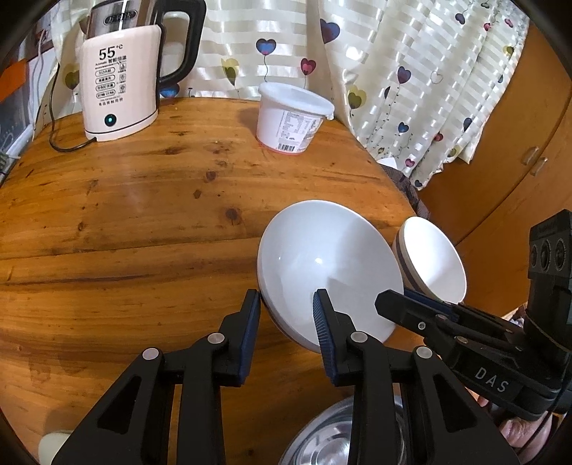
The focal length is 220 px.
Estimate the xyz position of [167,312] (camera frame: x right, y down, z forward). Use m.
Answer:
(-0.093, 0.058, 0.151)

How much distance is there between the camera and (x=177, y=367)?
0.062 meters

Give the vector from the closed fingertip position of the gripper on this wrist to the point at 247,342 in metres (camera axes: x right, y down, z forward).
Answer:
(-0.015, 0.007, -0.049)

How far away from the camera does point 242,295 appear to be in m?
0.179

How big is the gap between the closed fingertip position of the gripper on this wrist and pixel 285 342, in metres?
0.062

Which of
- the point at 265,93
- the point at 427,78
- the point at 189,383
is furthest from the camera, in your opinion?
the point at 427,78

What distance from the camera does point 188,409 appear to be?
4.3 centimetres

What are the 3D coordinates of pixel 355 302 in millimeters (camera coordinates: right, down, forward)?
(54, 48, 156)

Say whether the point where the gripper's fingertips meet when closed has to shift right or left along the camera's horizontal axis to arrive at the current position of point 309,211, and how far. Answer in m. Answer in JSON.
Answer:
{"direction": "right", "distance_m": 0.019}

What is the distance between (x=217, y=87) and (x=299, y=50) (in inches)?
8.64

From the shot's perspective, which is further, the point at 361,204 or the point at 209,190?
the point at 361,204

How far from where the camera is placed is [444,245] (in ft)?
0.746

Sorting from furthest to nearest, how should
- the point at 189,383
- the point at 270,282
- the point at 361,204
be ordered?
the point at 361,204, the point at 270,282, the point at 189,383

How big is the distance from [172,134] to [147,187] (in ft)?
0.412

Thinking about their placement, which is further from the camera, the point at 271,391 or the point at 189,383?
the point at 271,391

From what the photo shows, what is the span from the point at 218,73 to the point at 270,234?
0.446 meters

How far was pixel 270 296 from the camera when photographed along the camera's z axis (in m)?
0.116

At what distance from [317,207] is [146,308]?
160mm

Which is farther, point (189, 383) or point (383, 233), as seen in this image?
point (383, 233)

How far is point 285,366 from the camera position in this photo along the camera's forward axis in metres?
0.154

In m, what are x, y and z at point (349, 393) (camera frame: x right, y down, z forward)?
(0.057, 0.135, 0.152)

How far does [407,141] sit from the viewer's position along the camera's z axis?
2.376 ft

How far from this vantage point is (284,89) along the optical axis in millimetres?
281

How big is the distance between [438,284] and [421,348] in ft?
0.688

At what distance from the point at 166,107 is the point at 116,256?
13.11 inches

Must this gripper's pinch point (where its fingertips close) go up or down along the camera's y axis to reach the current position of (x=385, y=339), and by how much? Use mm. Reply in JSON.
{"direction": "down", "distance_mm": 33}

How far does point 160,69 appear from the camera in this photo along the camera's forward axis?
0.852 feet
